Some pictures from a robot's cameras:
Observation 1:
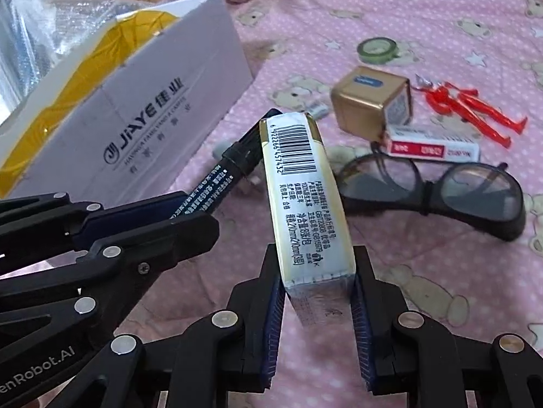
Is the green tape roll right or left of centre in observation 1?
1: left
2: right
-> 2: right
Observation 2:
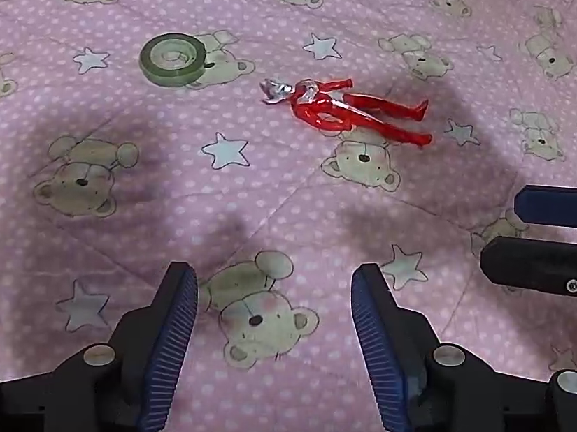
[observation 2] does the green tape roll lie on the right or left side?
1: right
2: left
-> 2: left
